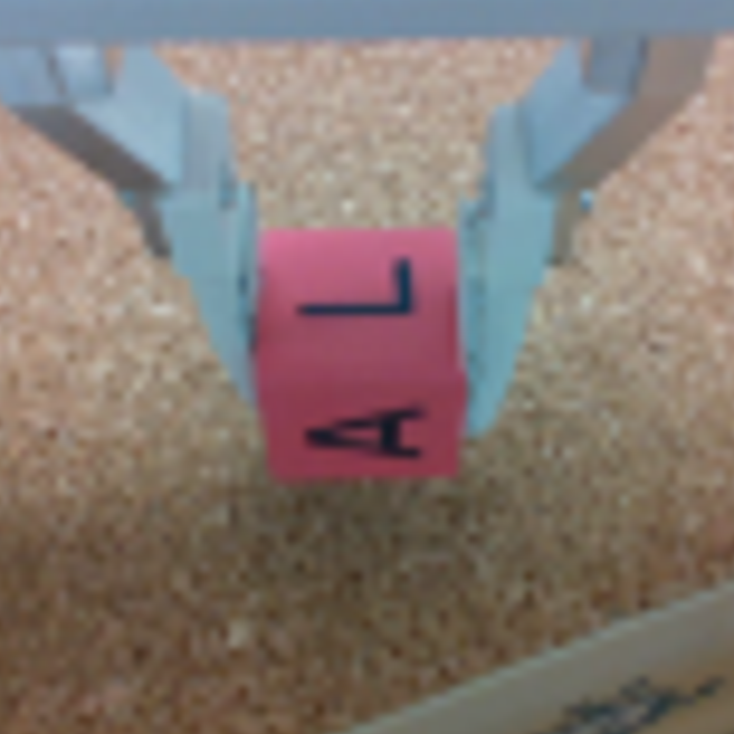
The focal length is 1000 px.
Question: How far is the spot at pixel x=233, y=481 from the brighter pink cube near x=367, y=357? Roughly is fine.
Answer: ~6 cm

Question: How far is the spot at pixel x=471, y=614 from the spot at pixel x=328, y=452? Roughly is fine.
Answer: ~4 cm

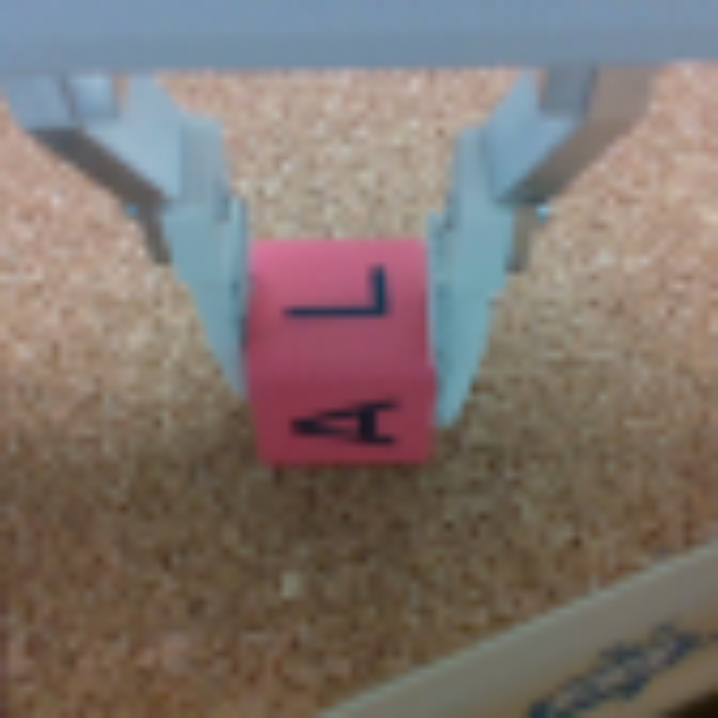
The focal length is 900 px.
Question: How far is the pink block near x=346, y=354 from the spot at pixel x=252, y=559? Roughly is fine.
Answer: ~5 cm

Question: How far is the spot at pixel x=269, y=525 from the spot at pixel x=371, y=500? Roughly is fine.
Answer: ~2 cm

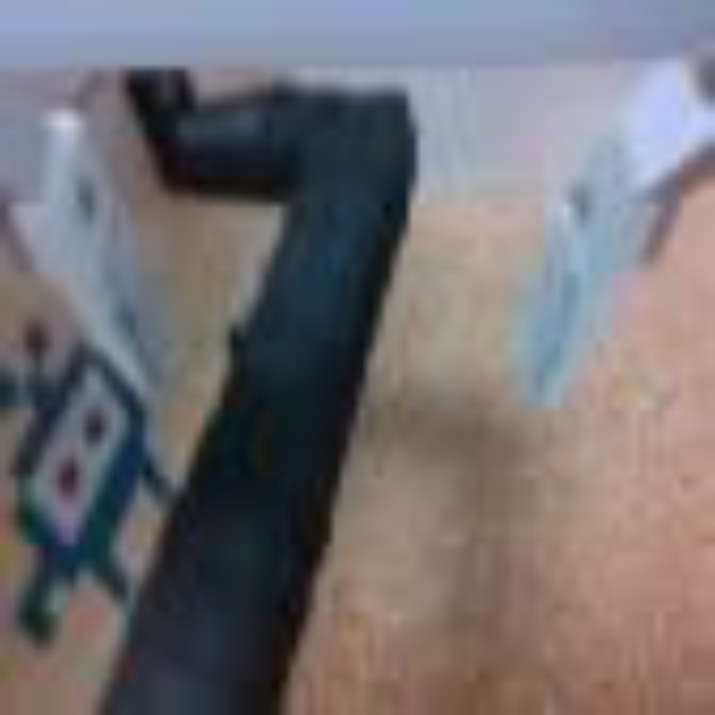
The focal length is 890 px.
Question: How far is the spot at pixel x=540, y=625 from the spot at pixel x=208, y=191? Roughly is fine.
Answer: ~18 cm

Question: How far is the spot at pixel x=378, y=234 from the spot at pixel x=438, y=293? Roughly is fine.
Answer: ~20 cm

